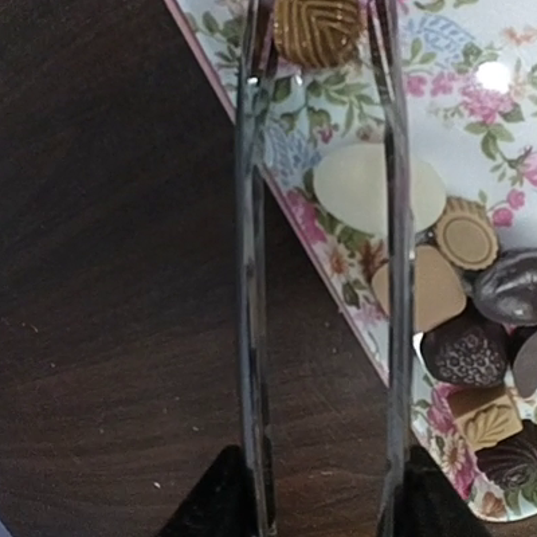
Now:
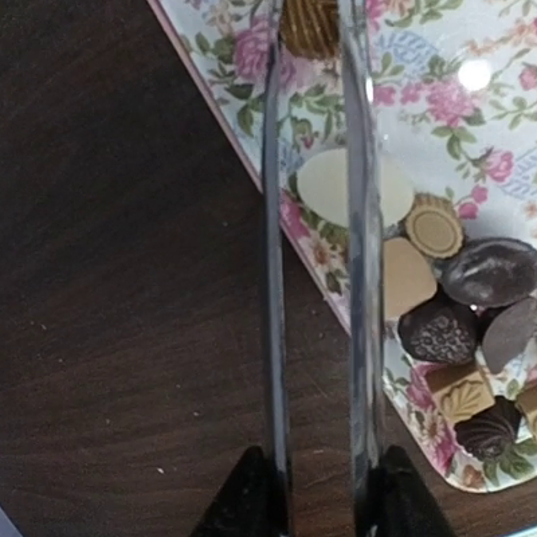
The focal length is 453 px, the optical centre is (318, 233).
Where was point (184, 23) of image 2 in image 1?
[191, 1]
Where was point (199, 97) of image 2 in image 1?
[205, 82]
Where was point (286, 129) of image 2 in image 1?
[302, 120]
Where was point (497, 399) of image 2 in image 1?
[524, 423]
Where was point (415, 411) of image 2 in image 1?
[435, 436]
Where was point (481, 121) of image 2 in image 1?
[519, 118]
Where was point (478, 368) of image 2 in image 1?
[506, 391]
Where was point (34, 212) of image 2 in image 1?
[27, 207]
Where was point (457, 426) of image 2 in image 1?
[479, 452]
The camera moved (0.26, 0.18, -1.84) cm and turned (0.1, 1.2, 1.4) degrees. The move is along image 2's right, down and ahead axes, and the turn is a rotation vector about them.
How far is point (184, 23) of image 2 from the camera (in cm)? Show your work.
Same point in image 1: (191, 1)
Lens distortion: too large to triangulate
Estimated depth ≈ 15.3 cm
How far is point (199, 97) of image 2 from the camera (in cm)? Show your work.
Same point in image 1: (205, 82)
Lens distortion: too large to triangulate
Estimated depth ≈ 17.6 cm
